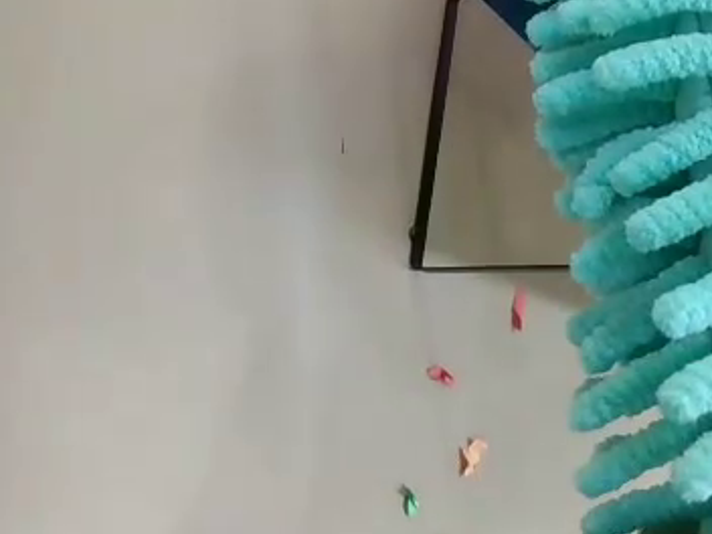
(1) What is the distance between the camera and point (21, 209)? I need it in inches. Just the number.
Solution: 12
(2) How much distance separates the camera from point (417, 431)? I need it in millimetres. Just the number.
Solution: 523
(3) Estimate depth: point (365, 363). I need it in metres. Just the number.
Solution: 0.50
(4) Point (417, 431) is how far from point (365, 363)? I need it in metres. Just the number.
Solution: 0.07
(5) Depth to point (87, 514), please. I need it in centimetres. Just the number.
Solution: 34
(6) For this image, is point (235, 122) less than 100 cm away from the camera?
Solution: Yep.
